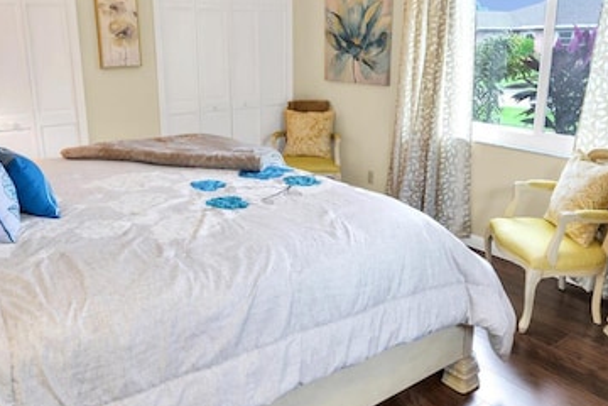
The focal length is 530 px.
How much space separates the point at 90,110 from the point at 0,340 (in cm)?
311

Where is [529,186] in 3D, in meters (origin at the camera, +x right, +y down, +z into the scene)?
(1.33, -0.10, 3.21)

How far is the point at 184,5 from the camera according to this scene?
4355 millimetres

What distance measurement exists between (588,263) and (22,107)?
3779mm

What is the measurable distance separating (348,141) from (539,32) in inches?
75.5

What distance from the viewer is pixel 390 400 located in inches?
92.4

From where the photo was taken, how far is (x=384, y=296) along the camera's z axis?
197cm

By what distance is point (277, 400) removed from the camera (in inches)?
71.1

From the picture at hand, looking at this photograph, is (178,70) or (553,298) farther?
(178,70)

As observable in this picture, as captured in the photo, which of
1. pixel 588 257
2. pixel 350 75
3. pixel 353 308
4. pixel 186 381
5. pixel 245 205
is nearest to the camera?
pixel 186 381

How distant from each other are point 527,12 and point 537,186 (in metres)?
1.22

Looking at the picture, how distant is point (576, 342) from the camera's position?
279cm

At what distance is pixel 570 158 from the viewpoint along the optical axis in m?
3.25

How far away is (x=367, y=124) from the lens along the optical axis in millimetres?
4716

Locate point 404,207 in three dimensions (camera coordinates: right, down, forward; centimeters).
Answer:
(42, 1, 228)

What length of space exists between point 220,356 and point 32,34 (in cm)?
321

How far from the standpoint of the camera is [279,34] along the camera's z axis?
5.02 meters

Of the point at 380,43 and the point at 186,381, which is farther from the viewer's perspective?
the point at 380,43

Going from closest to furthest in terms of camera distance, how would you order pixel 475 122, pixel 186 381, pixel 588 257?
pixel 186 381
pixel 588 257
pixel 475 122

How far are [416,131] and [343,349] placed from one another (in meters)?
2.54

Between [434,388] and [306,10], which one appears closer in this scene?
[434,388]

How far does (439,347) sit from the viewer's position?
2.30 m

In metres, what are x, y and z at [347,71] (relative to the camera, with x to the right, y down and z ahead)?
(0.38, -1.18, 4.75)
